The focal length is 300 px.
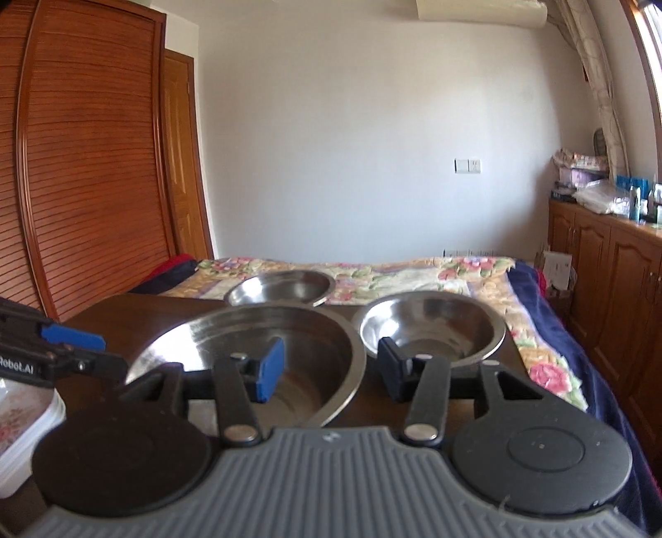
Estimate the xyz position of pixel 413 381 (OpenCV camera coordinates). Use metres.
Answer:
(0.024, 0.033, 0.086)

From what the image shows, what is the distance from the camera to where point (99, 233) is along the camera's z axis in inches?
35.84

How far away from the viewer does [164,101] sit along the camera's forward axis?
113.3 cm

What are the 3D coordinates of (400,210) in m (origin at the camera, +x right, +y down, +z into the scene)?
(0.445, -0.409, 1.986)

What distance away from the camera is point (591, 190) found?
1.200m

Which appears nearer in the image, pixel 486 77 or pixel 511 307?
pixel 511 307

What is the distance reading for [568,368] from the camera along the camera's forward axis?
1.785 feet

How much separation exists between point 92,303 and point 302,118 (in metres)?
1.733

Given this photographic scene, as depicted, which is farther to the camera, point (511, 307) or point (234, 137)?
point (234, 137)

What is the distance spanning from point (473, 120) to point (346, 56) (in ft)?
3.144

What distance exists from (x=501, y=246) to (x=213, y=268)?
1.792 meters

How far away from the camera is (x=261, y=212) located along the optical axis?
7.370 feet

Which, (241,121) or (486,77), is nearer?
(486,77)

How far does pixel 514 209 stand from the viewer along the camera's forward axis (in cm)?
176.8

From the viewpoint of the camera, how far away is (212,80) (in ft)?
6.508

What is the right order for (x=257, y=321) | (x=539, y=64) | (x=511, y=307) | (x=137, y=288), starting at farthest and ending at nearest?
(x=539, y=64), (x=137, y=288), (x=511, y=307), (x=257, y=321)

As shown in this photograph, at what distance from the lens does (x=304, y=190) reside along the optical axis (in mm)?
2104

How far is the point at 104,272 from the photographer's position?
939 mm

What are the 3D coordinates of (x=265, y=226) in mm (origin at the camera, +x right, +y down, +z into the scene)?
(-519, -340, 2272)

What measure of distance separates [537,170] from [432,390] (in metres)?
2.179

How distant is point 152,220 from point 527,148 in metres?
2.221

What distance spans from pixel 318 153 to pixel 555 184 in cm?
165.3

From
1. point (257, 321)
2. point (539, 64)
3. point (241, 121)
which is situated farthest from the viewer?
point (241, 121)
